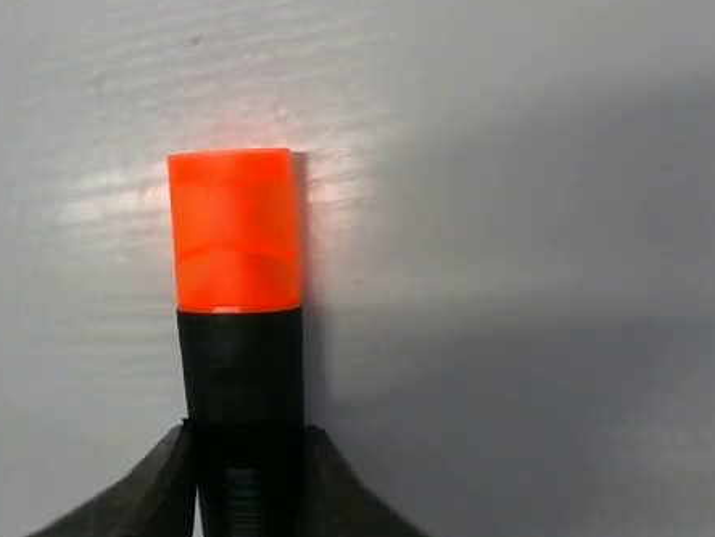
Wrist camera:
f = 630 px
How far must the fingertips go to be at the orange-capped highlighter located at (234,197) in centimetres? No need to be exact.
6
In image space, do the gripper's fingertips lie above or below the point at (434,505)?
above
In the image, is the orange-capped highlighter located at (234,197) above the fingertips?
yes
